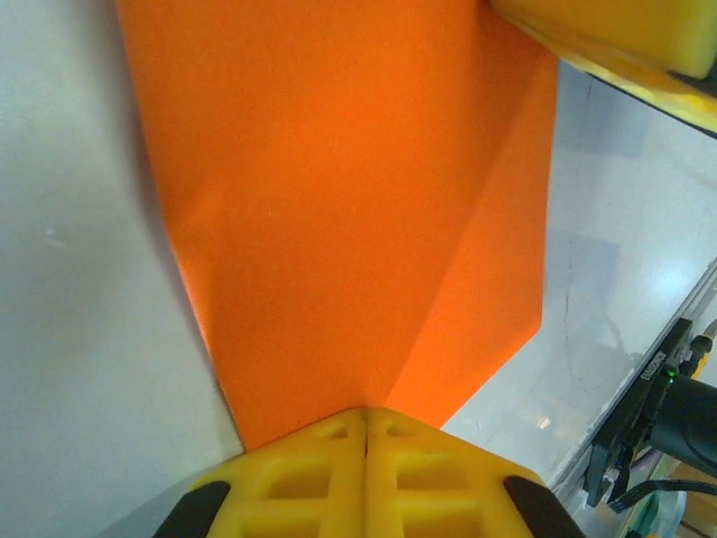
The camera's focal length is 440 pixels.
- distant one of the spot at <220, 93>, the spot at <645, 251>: the spot at <645, 251>
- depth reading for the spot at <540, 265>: 135 mm
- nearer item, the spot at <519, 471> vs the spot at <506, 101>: the spot at <519, 471>
